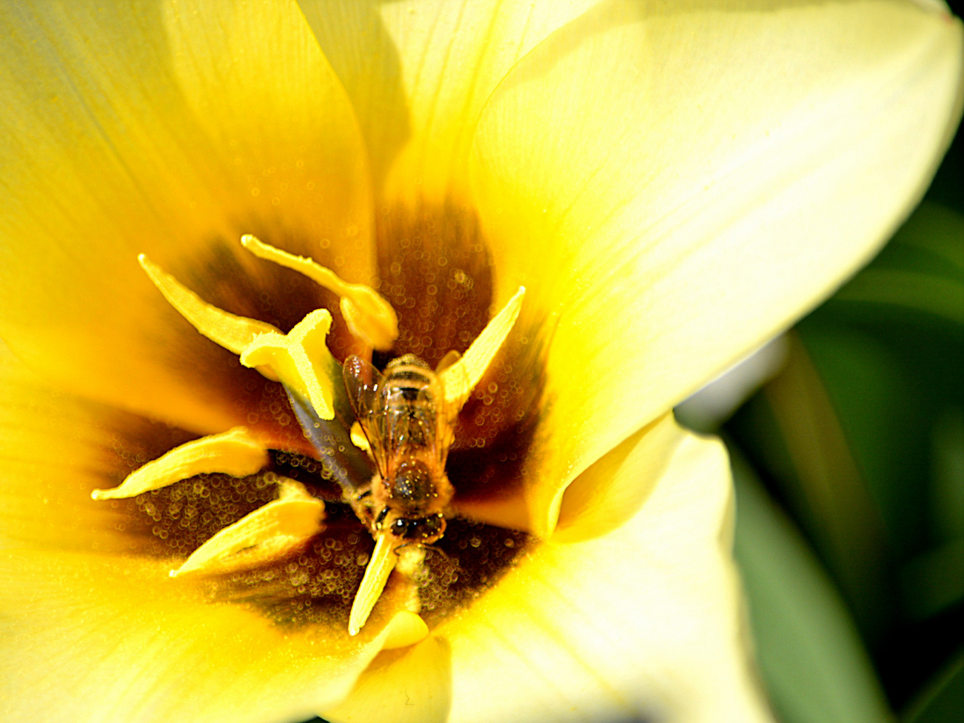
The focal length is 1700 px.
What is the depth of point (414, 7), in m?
0.12
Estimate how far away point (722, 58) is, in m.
0.10
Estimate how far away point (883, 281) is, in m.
0.15
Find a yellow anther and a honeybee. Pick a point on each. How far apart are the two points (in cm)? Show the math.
Yellow anther: pixel (194, 464), depth ≈ 11.8 cm
Honeybee: pixel (400, 447), depth ≈ 11.5 cm
Difference in the image plane ≈ 1.4 cm
Depth difference = 11.8 − 11.5 = 0.3 cm
Straight-line distance = √(difference in the image plane² + depth difference²) = √(1.4² + 0.3²) = 1.4 cm
